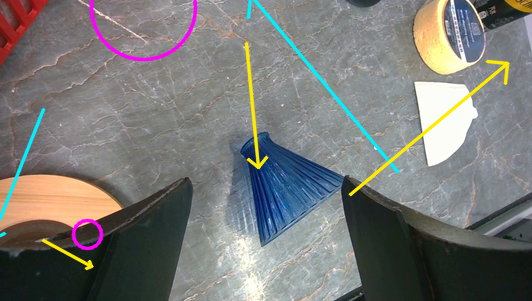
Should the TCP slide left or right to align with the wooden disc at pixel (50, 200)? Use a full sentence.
Horizontally, the wooden disc at pixel (50, 200) is offset from the gripper to the left.

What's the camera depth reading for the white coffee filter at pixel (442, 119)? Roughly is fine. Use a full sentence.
In this image, the depth of the white coffee filter at pixel (442, 119) is roughly 39 centimeters.

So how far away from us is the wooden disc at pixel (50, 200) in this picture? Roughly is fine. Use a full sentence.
Relative to the camera, the wooden disc at pixel (50, 200) sits at a depth of 18 centimeters.

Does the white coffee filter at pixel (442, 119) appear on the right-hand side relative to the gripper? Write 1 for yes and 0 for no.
1

